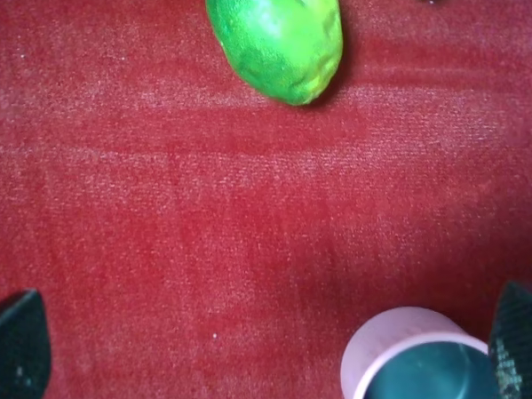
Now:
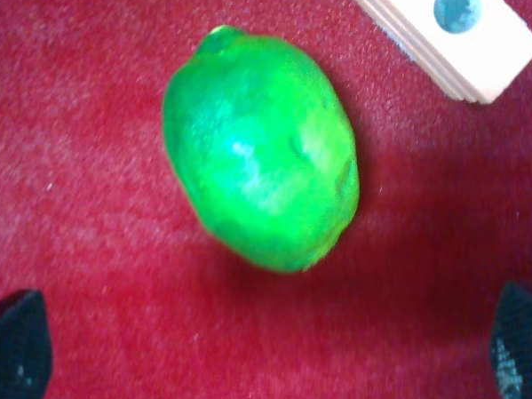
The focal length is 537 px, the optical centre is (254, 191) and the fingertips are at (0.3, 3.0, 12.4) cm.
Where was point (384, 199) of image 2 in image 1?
[367, 75]
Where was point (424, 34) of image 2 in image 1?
out of view
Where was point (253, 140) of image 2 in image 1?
out of view
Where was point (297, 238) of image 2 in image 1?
[296, 59]
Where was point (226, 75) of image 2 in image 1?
out of view
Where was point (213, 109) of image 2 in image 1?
out of view
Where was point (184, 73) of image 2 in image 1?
out of view
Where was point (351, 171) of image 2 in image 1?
[335, 21]
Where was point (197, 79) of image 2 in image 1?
out of view
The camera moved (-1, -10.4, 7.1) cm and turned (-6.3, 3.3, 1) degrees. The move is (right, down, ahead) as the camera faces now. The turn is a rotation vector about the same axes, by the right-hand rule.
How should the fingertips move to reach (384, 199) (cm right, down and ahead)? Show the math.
Match in image 1: (367, 75)
Lens distortion: small
Without the rotation = (367, 75) rotated by (6.3, -3.3, -1) degrees = (335, 11)
Shift in y = 11 − 199 = -188 px
Pixels from centre = 11 − 191 = -180 px
Depth = (focal length × move down − pixels from centre × move ahead) ÷ shift = (537 × (-10.4) − (-180) × 7.1) ÷ (-188) = (-5584.8 − (-1278)) ÷ (-188) = -4306.8 ÷ (-188) = 22.9 cm
Right of the camera = (x − centre x) × depth ÷ focal length = (384 − 254) × 22.9 ÷ 537 = 5.5 cm
Down from the camera = (y − centre y) × depth ÷ focal length = (199 − 191) × 22.9 ÷ 537 = 0.3 cm
From the fingertips = (right, down, depth) − fingertips = (5.5, 0.3, 22.9) − (0.3, 3.0, 12.4) = (5.2, -2.7, 10.5) cm
Between the fingers? no
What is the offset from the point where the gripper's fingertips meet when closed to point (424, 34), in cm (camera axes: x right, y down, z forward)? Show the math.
Match in image 1: out of view, so can't triangulate
Depth by eye ≈ 19.0 cm
Right of the camera = (x − centre x) × depth ÷ focal length = (424 − 254) × 19.0 ÷ 537 = 6.0 cm
Down from the camera = (y − centre y) × depth ÷ focal length = (34 − 191) × 19.0 ÷ 537 = -5.6 cm
From the fingertips = (right, down, depth) − fingertips = (6.0, -5.6, 19.0) − (0.3, 3.0, 12.4) = (5.7, -8.6, 6.6) cm
Between the fingers? no
